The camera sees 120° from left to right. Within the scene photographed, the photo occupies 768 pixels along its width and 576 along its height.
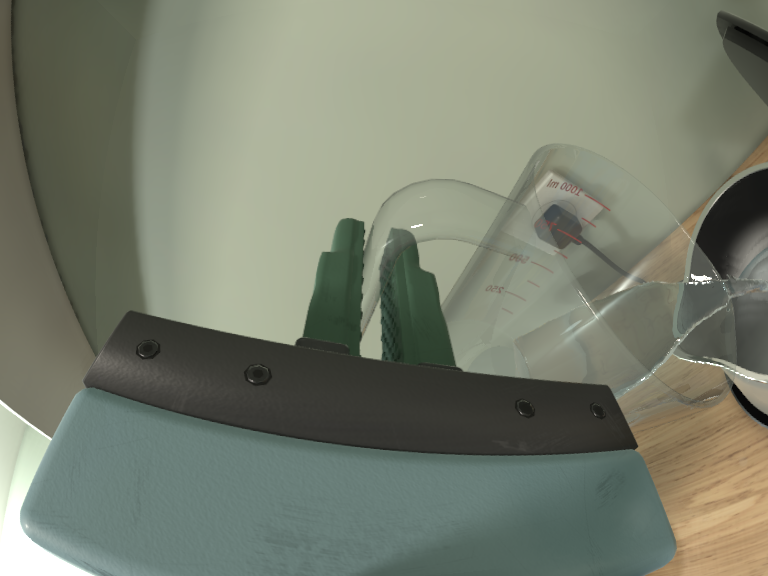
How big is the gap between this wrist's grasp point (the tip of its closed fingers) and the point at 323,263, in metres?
0.043

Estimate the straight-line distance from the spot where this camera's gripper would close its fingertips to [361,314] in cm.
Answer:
5.7

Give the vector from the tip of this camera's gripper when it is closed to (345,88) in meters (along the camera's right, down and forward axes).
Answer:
(-0.025, -0.136, 0.103)

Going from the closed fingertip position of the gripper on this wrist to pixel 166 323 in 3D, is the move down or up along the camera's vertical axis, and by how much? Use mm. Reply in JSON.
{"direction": "down", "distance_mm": 25}

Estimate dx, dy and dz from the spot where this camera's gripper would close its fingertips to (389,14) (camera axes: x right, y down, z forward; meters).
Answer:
(0.009, -0.174, 0.056)

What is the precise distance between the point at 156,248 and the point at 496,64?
0.411 m

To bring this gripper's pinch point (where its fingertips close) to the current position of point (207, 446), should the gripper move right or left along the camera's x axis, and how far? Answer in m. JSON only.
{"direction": "left", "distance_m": 0.020}

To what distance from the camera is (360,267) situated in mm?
117

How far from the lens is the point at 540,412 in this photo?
0.066 metres

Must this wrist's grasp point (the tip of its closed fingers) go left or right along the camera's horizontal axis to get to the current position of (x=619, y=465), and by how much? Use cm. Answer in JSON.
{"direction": "right", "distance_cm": 5.2}

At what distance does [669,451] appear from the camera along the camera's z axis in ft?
0.935

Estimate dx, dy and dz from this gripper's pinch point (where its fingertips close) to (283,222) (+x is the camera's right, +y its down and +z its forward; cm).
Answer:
(-9.8, -4.9, 21.1)

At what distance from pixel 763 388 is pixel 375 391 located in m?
0.209

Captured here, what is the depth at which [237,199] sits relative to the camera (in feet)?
1.105

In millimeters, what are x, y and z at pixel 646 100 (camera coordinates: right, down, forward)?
(233, -167, 238)

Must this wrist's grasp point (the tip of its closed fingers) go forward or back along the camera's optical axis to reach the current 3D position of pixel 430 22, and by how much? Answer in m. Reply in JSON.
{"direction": "forward", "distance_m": 0.060}

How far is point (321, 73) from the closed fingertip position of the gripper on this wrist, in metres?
0.177

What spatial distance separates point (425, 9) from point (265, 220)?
0.820 ft

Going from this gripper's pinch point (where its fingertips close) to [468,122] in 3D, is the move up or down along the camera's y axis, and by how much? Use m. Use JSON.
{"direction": "up", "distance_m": 0.118}

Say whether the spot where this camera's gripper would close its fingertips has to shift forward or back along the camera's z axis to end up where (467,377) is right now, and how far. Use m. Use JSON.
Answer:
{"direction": "back", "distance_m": 0.082}
